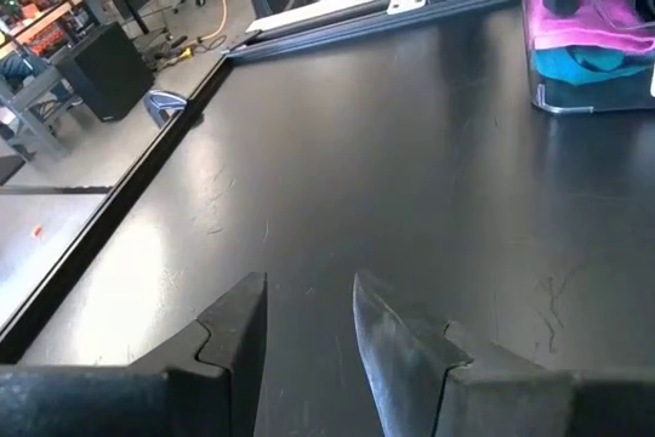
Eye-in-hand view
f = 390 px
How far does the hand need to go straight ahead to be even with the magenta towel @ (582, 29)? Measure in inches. roughly 8.3 in
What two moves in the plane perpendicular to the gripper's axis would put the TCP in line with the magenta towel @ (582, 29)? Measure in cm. 20.5 cm to the right, then 9.0 cm up
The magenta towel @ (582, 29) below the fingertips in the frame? no
